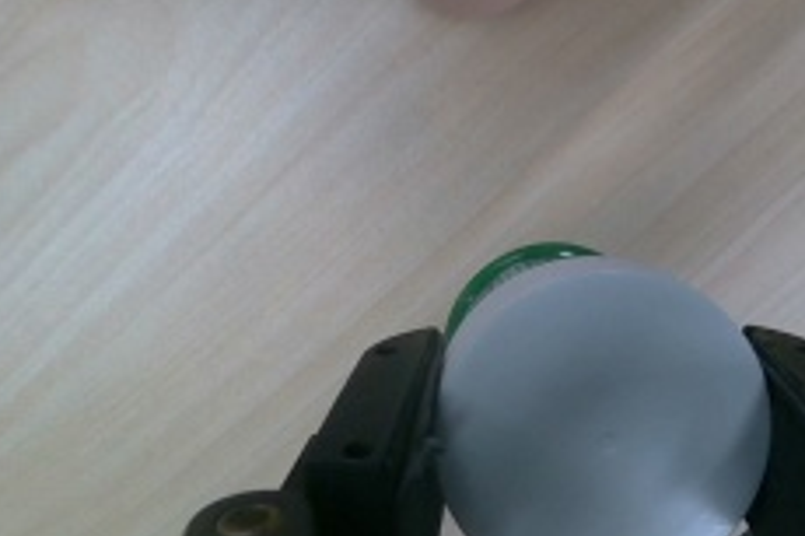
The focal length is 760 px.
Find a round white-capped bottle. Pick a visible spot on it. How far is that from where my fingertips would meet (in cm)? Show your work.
Where the fingertips would meet: pixel (583, 390), depth ≈ 11.4 cm
Round white-capped bottle: pixel (600, 429), depth ≈ 9.0 cm
Ahead = object depth - fingertip depth = 9.0 - 11.4 = -2.4 cm
Right of the fingertips ≈ 0.0 cm
Down from the fingertips ≈ 0.3 cm
Distance = sqrt(ahead^2 + right^2 + down^2) = sqrt((-2.4)^2 + 0.0^2 + 0.3^2) = 2.4 cm
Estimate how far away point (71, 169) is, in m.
0.208
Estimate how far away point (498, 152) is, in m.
0.224
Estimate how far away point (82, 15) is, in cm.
19.9
